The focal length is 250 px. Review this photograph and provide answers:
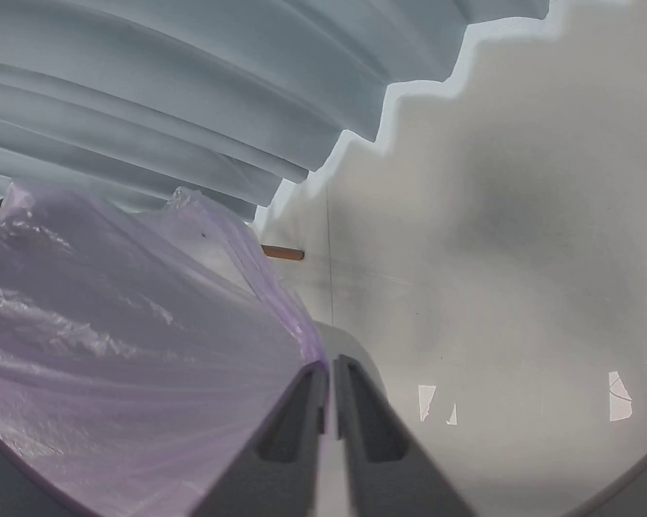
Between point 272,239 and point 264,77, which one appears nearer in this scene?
point 264,77

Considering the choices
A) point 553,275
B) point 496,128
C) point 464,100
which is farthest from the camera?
point 464,100

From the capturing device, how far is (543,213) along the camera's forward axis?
0.829 feet

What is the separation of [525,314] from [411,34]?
1.420 feet

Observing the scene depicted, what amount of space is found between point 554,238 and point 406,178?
0.896 ft

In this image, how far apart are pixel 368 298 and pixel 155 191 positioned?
710 millimetres

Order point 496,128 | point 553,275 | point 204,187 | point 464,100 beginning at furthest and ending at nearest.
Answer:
point 204,187 > point 464,100 > point 496,128 > point 553,275

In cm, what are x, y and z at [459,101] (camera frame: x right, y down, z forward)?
(24.2, -27.5, 35.9)

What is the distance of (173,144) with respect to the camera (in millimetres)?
550

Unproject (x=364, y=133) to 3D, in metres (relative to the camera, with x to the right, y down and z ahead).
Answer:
(0.082, -0.250, 0.461)

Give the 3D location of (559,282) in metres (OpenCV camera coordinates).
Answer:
(0.282, 0.036, 0.231)

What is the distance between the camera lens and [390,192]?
1.536 feet

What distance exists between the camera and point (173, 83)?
36.2 cm

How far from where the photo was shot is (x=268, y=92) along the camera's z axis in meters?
0.46

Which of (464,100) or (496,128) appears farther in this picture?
(464,100)

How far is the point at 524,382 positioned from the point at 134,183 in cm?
99.3

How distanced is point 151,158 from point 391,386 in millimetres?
757

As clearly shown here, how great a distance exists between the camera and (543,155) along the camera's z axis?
251 millimetres

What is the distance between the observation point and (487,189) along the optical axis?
1.042 ft

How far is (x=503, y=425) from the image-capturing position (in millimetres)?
251

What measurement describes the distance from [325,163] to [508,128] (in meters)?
0.43

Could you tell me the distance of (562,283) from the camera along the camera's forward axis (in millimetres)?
228

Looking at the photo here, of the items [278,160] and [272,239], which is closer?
[278,160]
